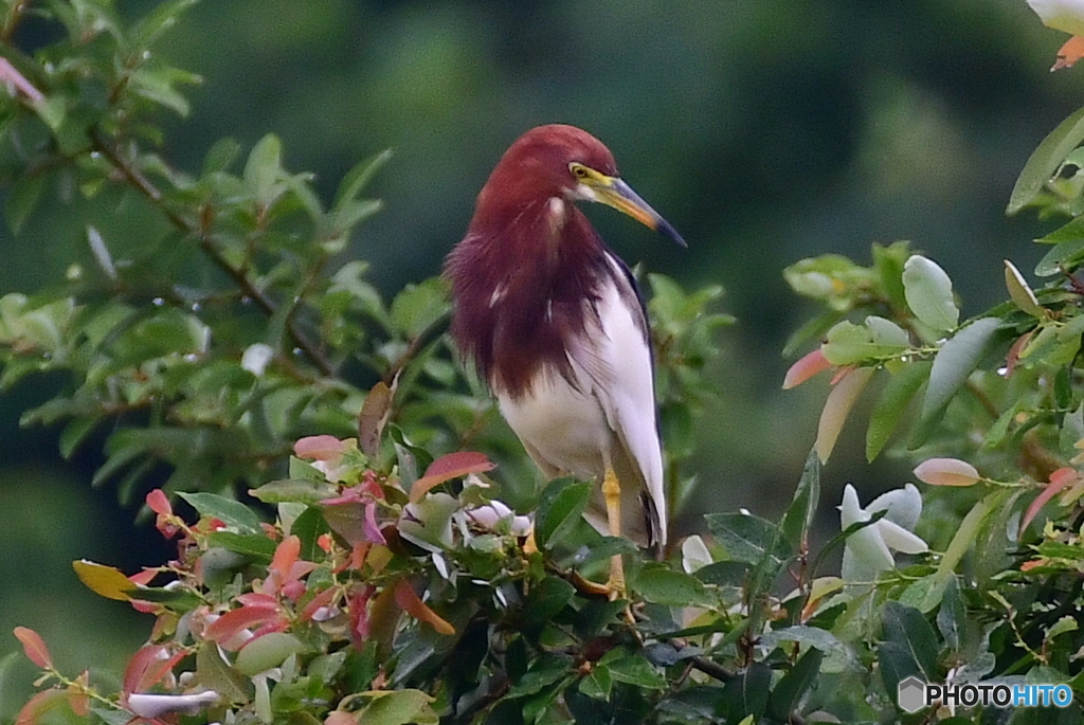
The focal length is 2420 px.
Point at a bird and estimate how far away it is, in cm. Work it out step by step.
Position in the image: (565, 328)
Endpoints: (520, 137), (624, 592)
Size in the image = sqrt((624 - 520)**2 + (592 - 137)**2) = 467 px
Physical size ~ 30.8 cm
Depth = focal length * physical size / size in the image = 2420 * 30.8 / 467 = 159.6 cm
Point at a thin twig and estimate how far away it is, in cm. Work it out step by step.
Position in the image: (210, 248)
Endpoints: (90, 133), (332, 372)
Size in the image = sqrt((332 - 90)**2 + (372 - 133)**2) = 340 px
Physical size ~ 24.3 cm
Depth = focal length * physical size / size in the image = 2420 * 24.3 / 340 = 173.0 cm
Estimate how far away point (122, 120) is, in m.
1.699
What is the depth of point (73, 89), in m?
1.658
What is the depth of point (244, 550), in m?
1.227
